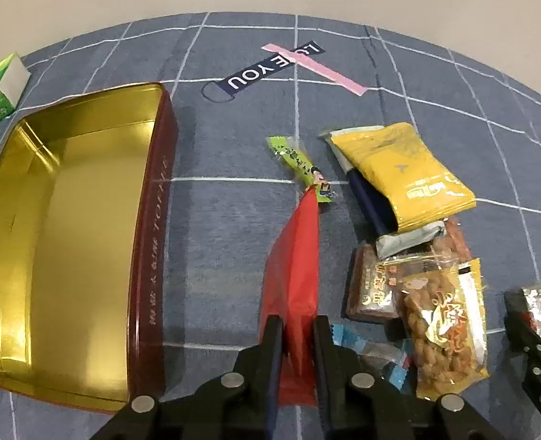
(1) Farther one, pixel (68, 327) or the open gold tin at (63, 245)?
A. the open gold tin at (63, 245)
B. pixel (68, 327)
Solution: A.
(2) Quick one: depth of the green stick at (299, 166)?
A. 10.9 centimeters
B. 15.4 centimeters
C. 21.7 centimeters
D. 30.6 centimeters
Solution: C.
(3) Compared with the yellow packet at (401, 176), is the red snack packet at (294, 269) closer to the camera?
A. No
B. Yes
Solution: B.
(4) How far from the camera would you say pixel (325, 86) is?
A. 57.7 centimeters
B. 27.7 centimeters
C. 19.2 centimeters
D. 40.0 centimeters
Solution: B.
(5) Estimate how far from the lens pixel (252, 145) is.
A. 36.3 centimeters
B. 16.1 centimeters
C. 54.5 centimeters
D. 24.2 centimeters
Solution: D.
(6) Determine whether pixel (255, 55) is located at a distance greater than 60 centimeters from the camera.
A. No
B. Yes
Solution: A.
